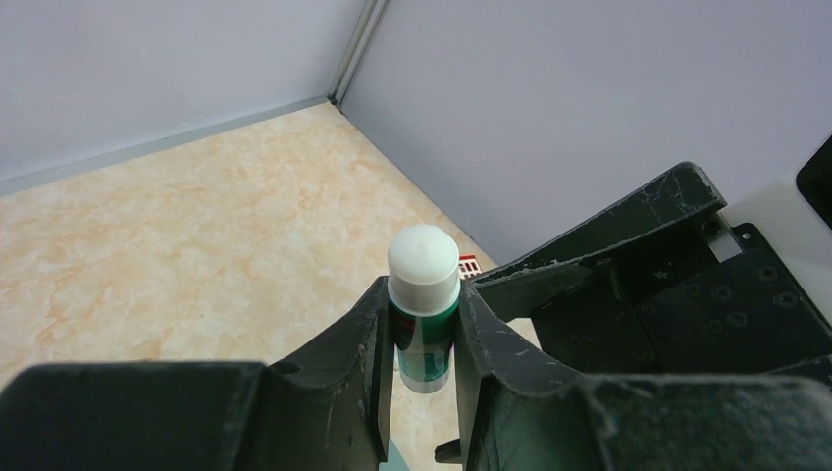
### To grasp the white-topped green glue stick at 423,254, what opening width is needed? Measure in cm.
about 1.7 cm

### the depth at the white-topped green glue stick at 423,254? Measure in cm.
about 10.4 cm

